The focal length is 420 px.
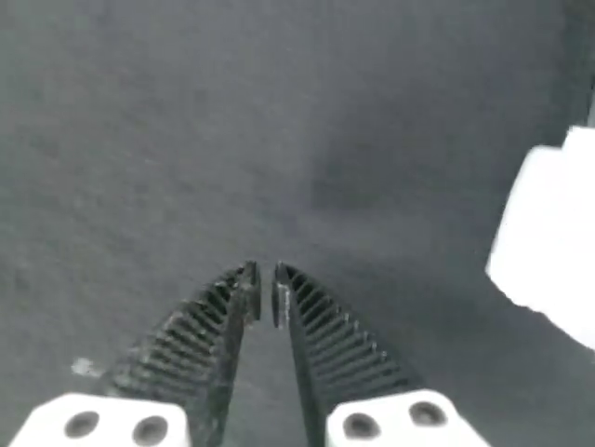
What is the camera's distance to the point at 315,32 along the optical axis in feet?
0.413

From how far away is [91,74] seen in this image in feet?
0.423

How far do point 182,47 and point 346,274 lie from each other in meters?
0.092

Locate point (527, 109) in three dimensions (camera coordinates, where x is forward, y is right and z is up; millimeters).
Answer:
(137, 76, 35)

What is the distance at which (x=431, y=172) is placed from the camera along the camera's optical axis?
0.142 m

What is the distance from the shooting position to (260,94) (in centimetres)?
13.1

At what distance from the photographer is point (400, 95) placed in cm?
13.3

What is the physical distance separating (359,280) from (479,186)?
0.172 ft

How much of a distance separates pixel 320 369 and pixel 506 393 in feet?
0.401

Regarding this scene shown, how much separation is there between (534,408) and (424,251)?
0.288 feet

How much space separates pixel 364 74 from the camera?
5.14 inches

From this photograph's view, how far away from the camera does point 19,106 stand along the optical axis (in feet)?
0.434

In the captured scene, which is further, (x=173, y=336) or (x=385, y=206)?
(x=385, y=206)

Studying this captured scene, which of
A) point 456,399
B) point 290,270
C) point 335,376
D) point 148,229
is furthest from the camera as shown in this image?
point 456,399

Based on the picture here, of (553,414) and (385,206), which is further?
(553,414)

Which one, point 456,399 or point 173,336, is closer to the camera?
point 173,336

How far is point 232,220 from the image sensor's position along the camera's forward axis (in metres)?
0.145

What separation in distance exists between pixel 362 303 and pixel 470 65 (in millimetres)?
88

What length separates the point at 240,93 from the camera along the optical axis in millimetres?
131

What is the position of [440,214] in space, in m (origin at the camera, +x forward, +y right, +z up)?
(0.146, 0.051, 0.001)

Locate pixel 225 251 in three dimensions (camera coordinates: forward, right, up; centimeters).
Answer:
(14.9, -2.4, -1.2)

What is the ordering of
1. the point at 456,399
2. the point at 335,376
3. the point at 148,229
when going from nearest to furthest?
the point at 335,376, the point at 148,229, the point at 456,399

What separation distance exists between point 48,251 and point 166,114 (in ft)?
0.217
